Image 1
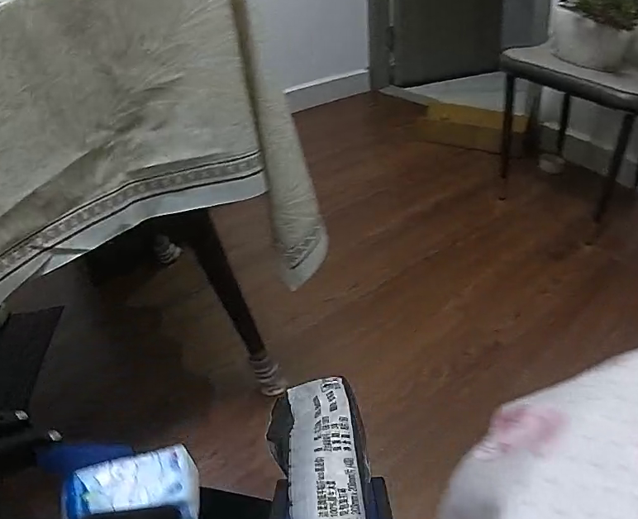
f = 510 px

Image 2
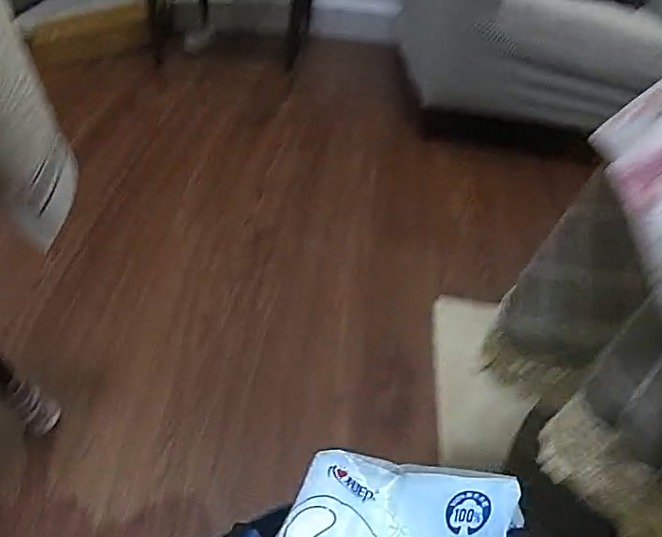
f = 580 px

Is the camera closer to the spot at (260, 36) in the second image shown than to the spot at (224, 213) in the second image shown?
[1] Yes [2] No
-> 2
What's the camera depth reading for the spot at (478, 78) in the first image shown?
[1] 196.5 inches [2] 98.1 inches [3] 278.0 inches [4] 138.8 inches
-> 2
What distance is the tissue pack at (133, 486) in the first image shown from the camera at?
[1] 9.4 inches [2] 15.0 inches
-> 1
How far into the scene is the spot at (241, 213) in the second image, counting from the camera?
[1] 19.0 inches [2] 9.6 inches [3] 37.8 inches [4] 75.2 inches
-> 3
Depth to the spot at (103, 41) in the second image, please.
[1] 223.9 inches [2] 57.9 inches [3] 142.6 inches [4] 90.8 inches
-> 2
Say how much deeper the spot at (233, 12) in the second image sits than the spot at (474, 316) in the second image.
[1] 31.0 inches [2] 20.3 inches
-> 1
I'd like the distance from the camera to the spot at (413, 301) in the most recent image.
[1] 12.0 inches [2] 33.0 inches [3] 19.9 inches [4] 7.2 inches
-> 2
